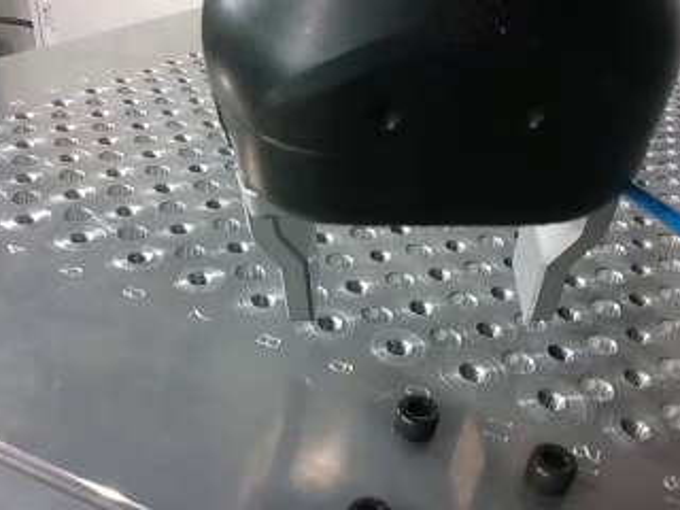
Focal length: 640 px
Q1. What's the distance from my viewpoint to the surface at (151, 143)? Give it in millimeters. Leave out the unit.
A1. 258

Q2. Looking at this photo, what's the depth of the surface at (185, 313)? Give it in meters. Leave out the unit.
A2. 0.171

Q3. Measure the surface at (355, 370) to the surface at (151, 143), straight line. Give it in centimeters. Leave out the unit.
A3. 14.5

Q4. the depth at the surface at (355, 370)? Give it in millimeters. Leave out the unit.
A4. 158

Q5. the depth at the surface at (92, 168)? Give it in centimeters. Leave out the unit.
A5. 23.5

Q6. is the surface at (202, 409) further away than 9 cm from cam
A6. Yes.

